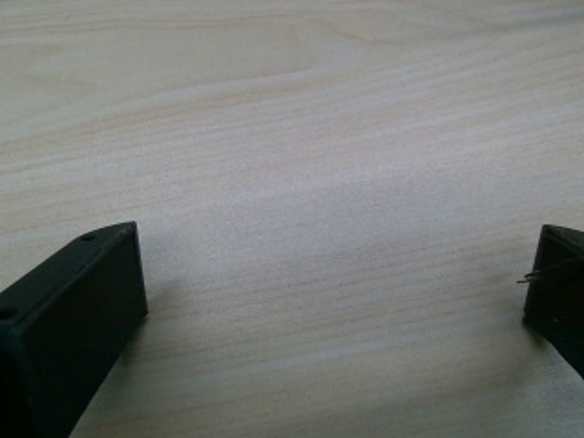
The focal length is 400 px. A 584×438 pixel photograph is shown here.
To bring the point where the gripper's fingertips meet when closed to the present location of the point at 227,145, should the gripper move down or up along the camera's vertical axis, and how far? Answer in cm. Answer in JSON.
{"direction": "up", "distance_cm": 3.0}

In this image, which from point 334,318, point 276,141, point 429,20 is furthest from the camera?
point 429,20

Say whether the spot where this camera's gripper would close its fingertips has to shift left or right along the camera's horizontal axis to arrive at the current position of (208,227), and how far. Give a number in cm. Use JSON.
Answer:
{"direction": "left", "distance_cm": 3.4}

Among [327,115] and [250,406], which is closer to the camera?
[250,406]

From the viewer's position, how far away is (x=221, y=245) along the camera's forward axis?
107mm

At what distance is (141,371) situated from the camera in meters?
0.093

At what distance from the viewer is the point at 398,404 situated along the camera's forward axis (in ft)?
0.292

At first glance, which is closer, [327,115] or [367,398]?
[367,398]

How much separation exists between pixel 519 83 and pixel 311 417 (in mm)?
122

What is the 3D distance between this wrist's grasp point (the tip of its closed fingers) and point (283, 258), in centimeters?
1.6

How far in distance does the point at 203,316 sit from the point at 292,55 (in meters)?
0.092

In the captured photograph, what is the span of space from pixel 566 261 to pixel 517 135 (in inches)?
2.34

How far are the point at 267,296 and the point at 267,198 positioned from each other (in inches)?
1.12

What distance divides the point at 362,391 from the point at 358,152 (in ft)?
0.218

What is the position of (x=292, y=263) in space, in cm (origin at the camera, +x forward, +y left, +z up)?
(10.4, 0.0, -1.2)

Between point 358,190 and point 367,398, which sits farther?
point 358,190

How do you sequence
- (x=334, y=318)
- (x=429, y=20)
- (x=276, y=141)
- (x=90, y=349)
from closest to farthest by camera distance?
(x=90, y=349) < (x=334, y=318) < (x=276, y=141) < (x=429, y=20)

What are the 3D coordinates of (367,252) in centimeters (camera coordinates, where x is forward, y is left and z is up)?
(10.5, -2.0, -0.9)

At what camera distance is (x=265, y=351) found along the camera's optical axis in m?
0.095

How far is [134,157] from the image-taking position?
0.393ft

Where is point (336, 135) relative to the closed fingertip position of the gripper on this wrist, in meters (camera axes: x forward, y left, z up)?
(0.009, -0.002, 0.033)

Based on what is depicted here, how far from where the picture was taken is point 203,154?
0.120m

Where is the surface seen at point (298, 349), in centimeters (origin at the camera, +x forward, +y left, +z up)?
(9.5, -0.2, -3.1)

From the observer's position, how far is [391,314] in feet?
0.321

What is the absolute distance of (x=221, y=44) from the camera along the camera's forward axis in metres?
0.140

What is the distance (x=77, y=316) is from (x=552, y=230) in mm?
92

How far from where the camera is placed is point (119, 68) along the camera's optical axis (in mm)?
136
